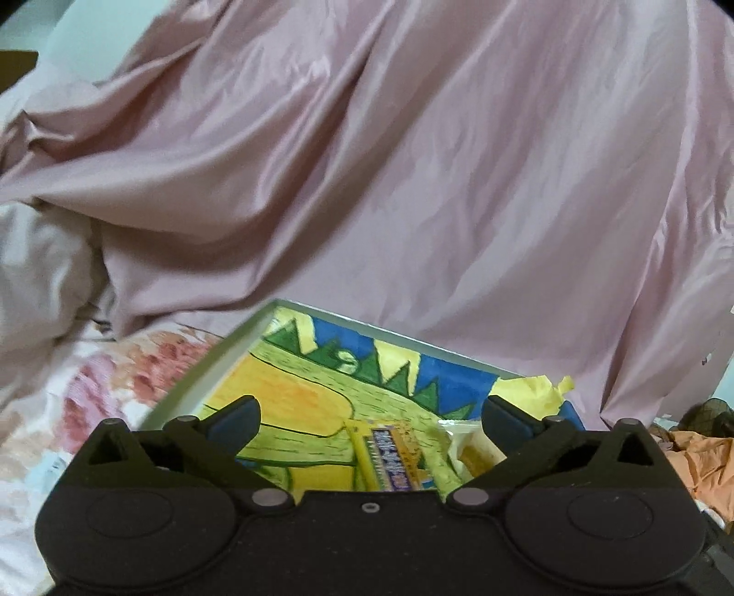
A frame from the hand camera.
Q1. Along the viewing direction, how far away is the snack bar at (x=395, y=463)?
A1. approximately 9.0 in

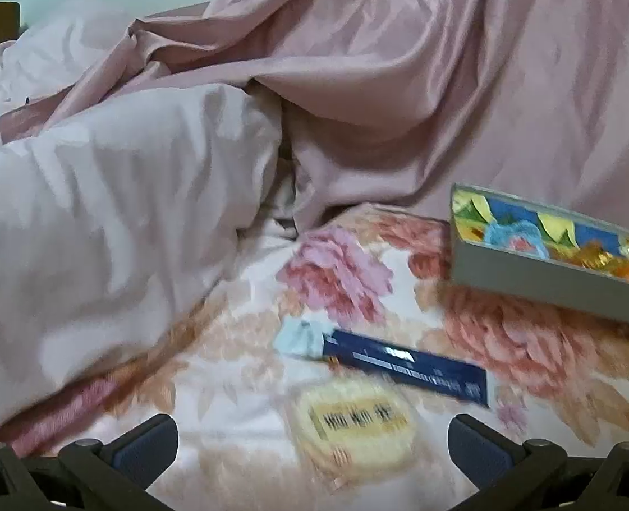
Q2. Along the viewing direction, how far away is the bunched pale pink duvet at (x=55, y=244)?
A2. approximately 7.7 in

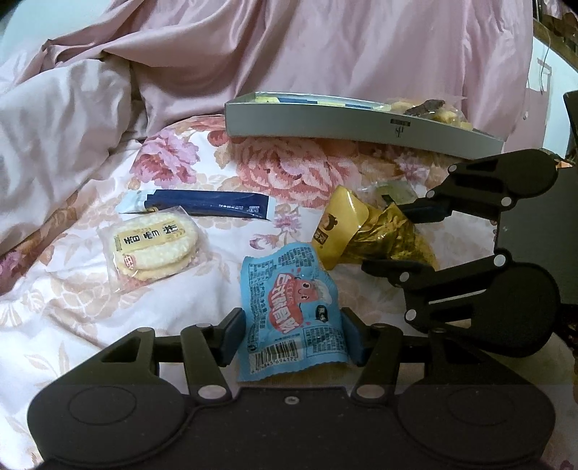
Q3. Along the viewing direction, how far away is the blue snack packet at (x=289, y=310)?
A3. approximately 5.4 in

